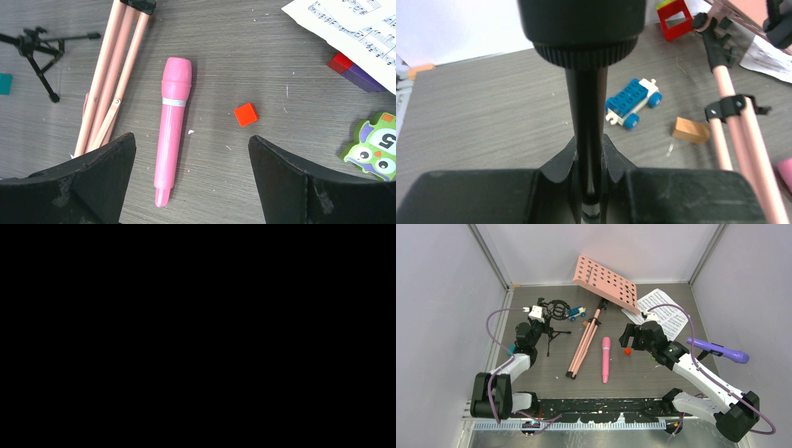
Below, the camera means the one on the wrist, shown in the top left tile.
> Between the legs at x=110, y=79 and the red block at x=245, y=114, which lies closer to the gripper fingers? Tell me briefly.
The red block is nearer.
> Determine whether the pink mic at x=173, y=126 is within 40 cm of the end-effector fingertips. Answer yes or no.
Yes.
